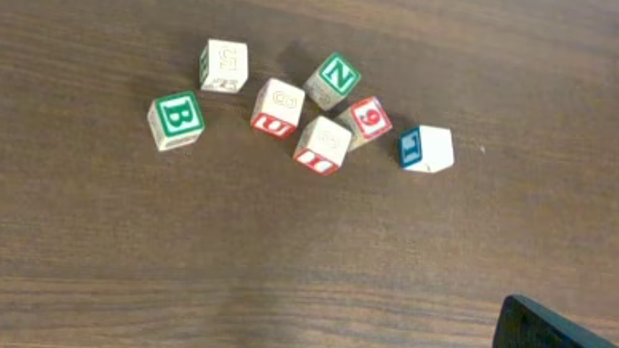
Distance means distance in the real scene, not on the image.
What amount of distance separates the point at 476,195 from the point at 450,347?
0.135m

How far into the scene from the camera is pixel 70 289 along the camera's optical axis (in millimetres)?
322

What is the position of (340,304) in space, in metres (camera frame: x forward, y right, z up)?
(0.402, 0.022, -0.098)

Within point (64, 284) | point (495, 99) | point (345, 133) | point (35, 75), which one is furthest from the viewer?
point (495, 99)

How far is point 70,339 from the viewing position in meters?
0.315

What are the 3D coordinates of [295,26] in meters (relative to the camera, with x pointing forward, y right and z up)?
(0.455, -0.013, 0.131)

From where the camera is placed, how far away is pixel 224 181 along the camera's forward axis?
0.387 meters

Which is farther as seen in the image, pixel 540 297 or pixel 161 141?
pixel 540 297

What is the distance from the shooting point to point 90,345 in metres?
0.319

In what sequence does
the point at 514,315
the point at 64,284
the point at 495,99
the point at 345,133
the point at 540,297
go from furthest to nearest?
the point at 495,99 → the point at 540,297 → the point at 345,133 → the point at 64,284 → the point at 514,315

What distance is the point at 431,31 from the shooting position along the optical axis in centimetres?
52.4

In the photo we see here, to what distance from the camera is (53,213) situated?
32.9 cm

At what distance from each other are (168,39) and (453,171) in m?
0.276

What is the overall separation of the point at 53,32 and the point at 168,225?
0.551ft

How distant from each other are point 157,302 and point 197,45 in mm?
202

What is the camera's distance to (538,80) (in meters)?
0.568

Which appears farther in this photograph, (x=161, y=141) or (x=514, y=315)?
(x=161, y=141)

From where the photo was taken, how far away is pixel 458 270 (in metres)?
0.457

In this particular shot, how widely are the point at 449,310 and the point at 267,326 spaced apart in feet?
0.518

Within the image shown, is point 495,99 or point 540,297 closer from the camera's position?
point 540,297

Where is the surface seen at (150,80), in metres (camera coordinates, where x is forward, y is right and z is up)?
(0.383, -0.122, 0.072)

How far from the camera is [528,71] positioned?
0.566 meters

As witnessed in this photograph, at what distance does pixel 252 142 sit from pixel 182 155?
5.8cm
